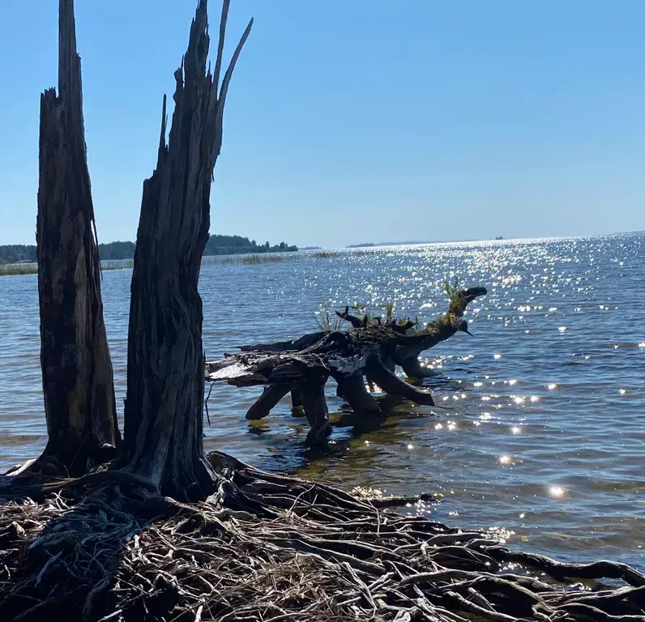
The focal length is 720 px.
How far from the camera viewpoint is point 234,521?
5.53 m

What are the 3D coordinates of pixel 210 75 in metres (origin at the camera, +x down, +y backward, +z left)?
(-2.00, -6.14, 0.95)

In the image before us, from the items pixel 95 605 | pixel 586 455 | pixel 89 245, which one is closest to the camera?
pixel 95 605

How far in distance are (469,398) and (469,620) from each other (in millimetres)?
9449

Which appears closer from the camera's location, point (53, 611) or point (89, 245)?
point (53, 611)

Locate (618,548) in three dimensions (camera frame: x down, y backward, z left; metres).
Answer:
(2.24, -6.83, -2.79)

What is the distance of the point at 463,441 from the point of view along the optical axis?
424 inches

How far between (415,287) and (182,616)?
153 feet

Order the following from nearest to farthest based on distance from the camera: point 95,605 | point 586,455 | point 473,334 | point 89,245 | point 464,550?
point 95,605, point 464,550, point 89,245, point 586,455, point 473,334

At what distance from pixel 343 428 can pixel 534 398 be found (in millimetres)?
3945

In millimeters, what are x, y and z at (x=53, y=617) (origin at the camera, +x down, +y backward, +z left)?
(1945, -4590, 1704)

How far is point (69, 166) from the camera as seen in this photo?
268 inches

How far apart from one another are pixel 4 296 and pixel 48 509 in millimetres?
51152

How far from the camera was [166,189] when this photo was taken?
6145mm

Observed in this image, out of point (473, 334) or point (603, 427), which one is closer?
point (603, 427)

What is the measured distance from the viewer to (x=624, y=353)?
711 inches

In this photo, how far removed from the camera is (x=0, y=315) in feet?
120

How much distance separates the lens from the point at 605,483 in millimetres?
8617

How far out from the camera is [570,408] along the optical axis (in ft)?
41.4

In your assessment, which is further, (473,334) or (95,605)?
(473,334)

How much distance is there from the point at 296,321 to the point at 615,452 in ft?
62.2

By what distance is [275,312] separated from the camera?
3294 centimetres

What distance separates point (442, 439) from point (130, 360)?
5.87 m
